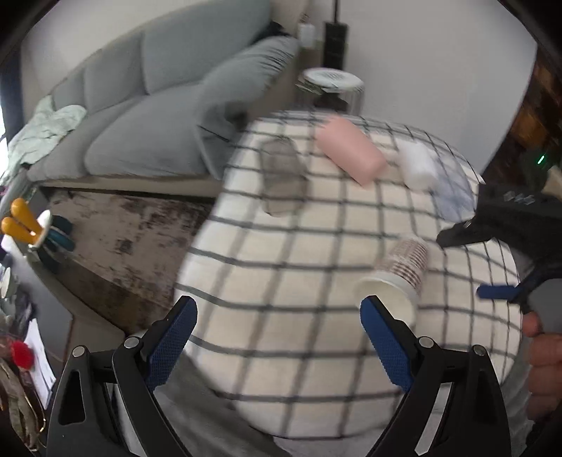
What distance separates the table located at (281, 246) from the grey sofa located at (141, 105)?
It comes to 1.088 m.
dist the point at (322, 394) to the small stand located at (334, 84)?
Approximately 0.679 m.
Which is nearer in depth, the table located at (281, 246) or the grey sofa located at (141, 105)?
Should be the table.
Depth-wise, the point at (260, 295) or the small stand located at (334, 84): which comes first?
Pretty sure it's the point at (260, 295).
Looking at this photo, what's the depth of the point at (309, 81)?
Its depth is about 0.507 m.
The point at (322, 394) — depth?
I'd estimate 0.178 m.
